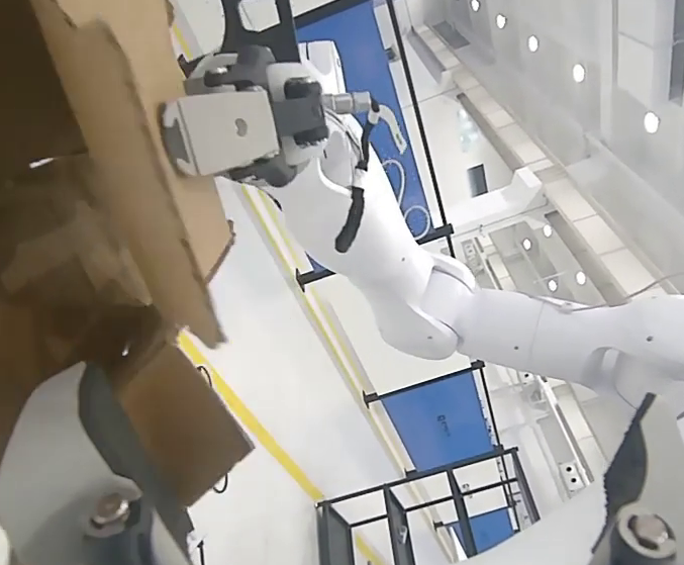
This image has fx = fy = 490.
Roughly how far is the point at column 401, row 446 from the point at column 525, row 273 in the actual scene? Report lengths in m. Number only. 2.85
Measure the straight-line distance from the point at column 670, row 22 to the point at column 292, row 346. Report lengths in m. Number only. 4.34
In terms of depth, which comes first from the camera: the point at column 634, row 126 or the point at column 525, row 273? point at column 634, row 126
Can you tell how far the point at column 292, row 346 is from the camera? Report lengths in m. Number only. 3.00
